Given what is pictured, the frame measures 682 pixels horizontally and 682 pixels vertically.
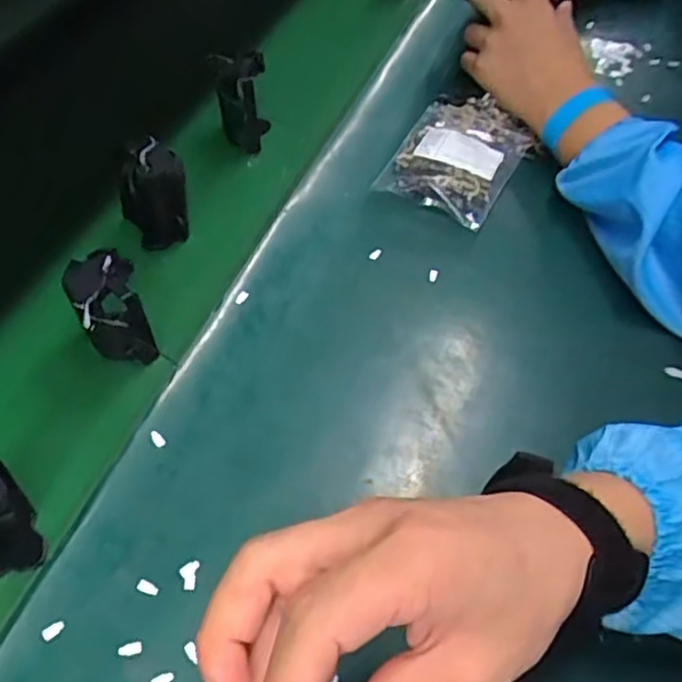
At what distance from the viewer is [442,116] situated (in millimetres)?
611

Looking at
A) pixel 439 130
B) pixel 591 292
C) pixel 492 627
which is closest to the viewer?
pixel 492 627

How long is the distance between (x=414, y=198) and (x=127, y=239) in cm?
22.4

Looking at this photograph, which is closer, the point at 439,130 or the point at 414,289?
the point at 414,289

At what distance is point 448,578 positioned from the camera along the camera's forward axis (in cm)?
22.8

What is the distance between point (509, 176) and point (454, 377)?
7.74 inches

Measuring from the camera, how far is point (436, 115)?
0.614 meters

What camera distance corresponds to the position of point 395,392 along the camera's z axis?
1.477ft

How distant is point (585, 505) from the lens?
28.9 centimetres

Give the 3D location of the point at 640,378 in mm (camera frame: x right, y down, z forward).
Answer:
(207, 26, 478)

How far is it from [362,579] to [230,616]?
4.9cm

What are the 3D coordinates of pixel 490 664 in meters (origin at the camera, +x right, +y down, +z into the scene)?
(0.053, 0.115, 0.245)

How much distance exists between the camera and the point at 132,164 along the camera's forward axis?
0.476 meters

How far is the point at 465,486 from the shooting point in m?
0.418

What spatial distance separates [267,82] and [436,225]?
48.9cm

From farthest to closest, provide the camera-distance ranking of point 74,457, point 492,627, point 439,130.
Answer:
point 439,130
point 74,457
point 492,627

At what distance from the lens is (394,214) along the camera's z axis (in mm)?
544

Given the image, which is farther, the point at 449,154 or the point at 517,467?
the point at 449,154

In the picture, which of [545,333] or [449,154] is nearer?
[545,333]

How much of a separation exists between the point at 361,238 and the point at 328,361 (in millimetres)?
114

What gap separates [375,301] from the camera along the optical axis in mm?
497

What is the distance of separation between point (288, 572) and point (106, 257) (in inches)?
10.14

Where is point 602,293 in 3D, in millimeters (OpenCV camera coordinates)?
(197, -36, 522)
